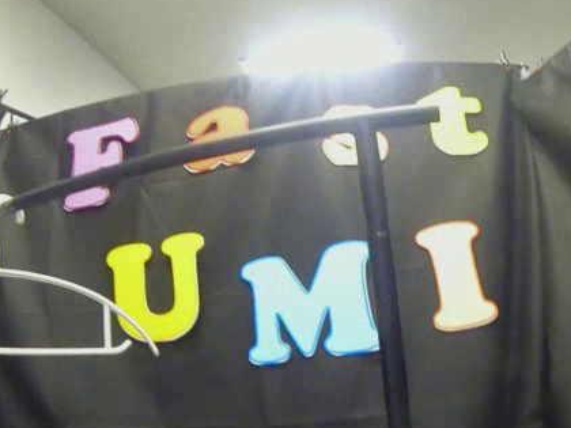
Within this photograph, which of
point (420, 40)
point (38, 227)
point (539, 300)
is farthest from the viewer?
point (420, 40)

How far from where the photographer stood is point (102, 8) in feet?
7.553

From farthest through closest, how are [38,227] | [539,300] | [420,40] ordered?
1. [420,40]
2. [38,227]
3. [539,300]

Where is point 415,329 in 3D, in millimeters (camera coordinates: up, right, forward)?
(-314, 312, 986)

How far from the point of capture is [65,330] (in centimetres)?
114.3

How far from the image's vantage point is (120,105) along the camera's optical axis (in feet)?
4.712

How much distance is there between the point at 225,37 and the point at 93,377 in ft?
8.560

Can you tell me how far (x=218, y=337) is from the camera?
107.5 centimetres

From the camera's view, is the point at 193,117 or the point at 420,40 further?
the point at 420,40

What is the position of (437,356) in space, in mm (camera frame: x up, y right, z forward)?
(-389, 364, 958)

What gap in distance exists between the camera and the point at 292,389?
99.8cm

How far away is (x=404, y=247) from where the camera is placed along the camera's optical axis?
3.462 ft

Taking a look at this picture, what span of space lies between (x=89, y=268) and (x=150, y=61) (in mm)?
2506

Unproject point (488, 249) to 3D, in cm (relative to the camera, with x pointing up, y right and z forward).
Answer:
(-9.3, 52.4, 104.2)

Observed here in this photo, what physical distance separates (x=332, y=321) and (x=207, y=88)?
0.919m

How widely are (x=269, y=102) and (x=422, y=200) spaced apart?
0.577 metres

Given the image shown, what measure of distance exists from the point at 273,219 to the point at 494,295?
618 mm

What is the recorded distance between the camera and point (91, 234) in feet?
4.159

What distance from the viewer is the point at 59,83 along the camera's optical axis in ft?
7.846

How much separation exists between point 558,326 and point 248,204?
0.872 meters

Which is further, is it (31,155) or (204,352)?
(31,155)

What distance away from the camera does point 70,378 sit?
107.1 centimetres

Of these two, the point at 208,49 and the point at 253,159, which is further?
the point at 208,49
